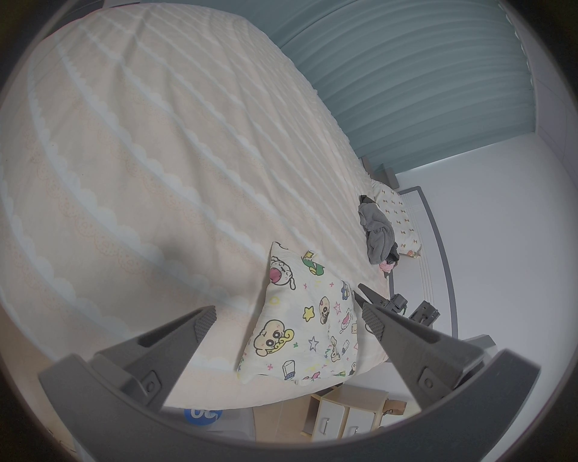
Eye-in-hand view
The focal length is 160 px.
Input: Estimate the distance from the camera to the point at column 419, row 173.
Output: 1319 millimetres
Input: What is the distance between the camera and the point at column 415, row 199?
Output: 1213 millimetres
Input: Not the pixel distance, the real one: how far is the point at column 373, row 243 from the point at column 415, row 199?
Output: 1047 millimetres
